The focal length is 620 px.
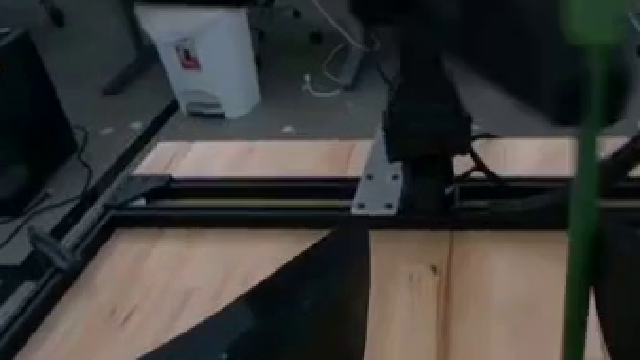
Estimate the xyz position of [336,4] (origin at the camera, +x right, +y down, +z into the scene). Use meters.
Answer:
(0.096, -0.975, 3.404)

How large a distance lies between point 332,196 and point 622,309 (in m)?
0.633

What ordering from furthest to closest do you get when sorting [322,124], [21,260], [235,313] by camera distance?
[322,124] > [21,260] > [235,313]

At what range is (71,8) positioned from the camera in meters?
4.361

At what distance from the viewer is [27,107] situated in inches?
98.46

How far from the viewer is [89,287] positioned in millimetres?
697

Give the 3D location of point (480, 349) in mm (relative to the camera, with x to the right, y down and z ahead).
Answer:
(139, 147, 525)

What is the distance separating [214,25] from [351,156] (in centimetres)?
197.2

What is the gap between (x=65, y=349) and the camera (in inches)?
24.75

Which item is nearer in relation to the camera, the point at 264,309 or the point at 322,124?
the point at 264,309

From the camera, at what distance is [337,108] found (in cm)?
272.4

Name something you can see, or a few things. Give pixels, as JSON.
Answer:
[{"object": "green stem", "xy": [584, 273]}]

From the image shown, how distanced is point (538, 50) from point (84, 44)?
4.069 m

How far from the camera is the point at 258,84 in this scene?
304.4 cm

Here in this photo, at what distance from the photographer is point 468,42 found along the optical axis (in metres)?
0.114

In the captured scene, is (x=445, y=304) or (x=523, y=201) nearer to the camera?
(x=445, y=304)

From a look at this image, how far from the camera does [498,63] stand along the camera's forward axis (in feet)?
0.352

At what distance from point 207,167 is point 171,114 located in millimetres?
2168
